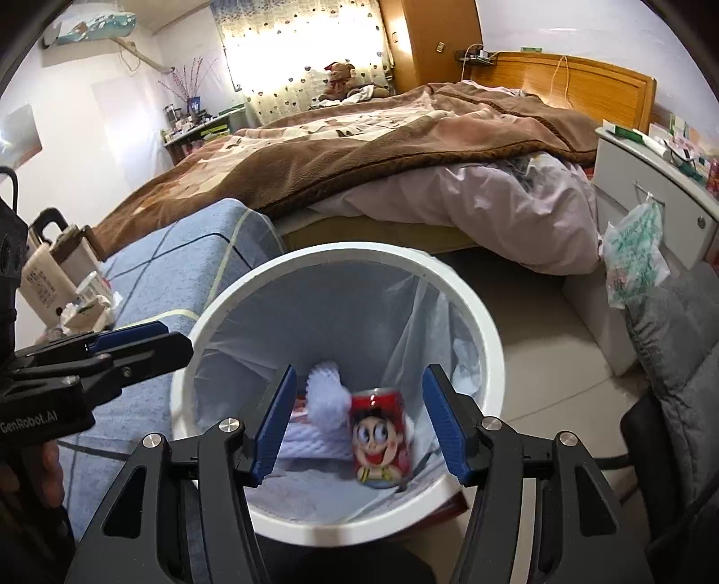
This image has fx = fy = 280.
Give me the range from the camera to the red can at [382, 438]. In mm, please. about 212 millimeters
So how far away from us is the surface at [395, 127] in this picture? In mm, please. about 830 millimeters
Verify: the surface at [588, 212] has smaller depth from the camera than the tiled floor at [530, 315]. yes
